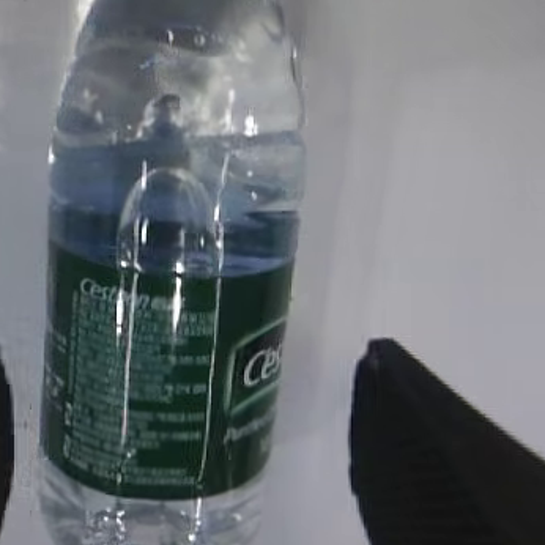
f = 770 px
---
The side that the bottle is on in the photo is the left.
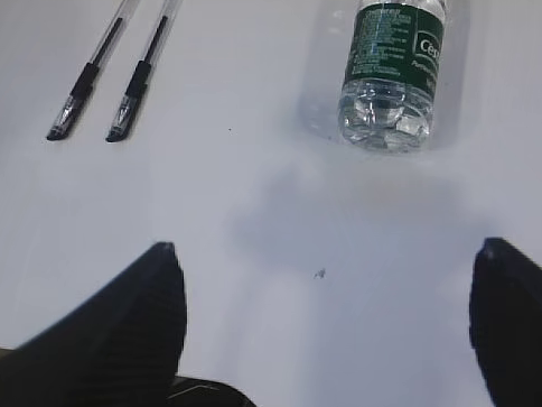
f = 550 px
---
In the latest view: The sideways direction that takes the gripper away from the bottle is left.
